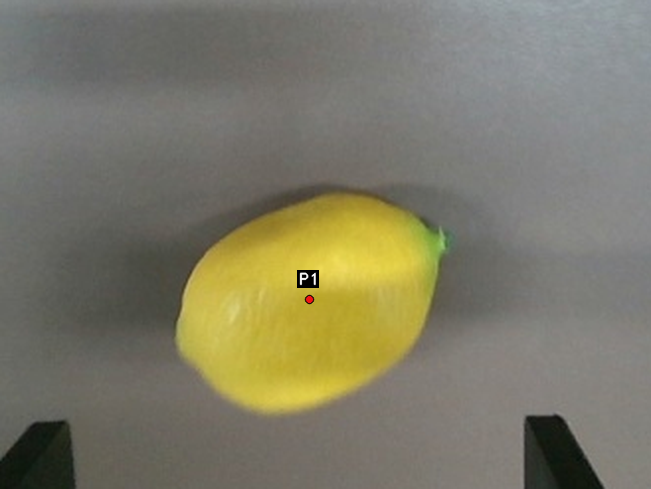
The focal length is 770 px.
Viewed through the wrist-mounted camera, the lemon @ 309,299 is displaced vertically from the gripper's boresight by 0.005 metres up.
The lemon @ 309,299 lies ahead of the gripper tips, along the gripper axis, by 0.072 metres.
